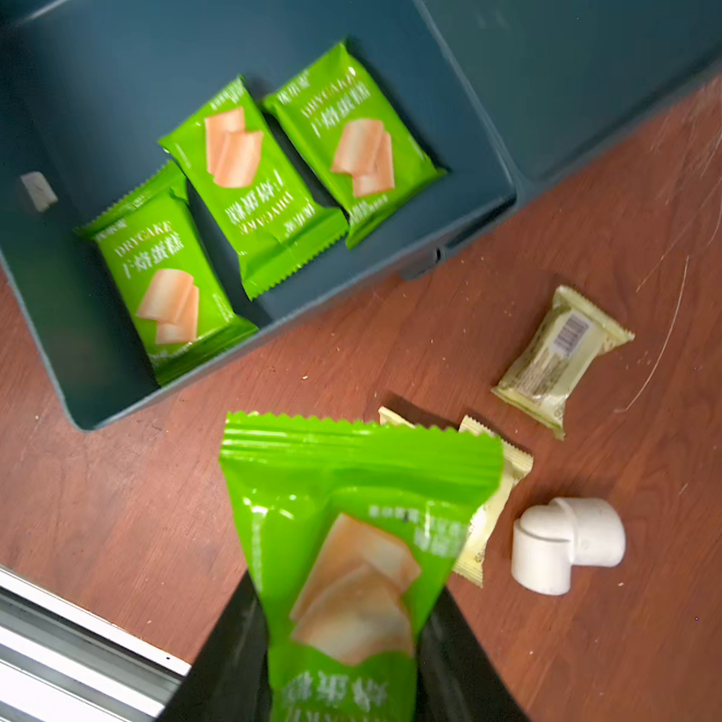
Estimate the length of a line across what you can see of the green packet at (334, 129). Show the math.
Actual span ≈ 7.1 cm
Edges: (295, 77), (396, 209)
Apparent span = √((396 − 295)² + (209 − 77)²) = 166 px
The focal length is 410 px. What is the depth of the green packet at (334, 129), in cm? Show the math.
Depth = focal length × actual span ÷ apparent span = 410 × 7.1 ÷ 166 = 17.5 cm
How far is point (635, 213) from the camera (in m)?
0.287
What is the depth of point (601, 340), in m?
0.254
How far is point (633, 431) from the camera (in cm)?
28.1
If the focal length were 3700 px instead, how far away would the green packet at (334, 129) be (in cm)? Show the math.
Depth = focal length × actual span ÷ apparent span = 3700 × 7.1 ÷ 166 = 158.3 cm
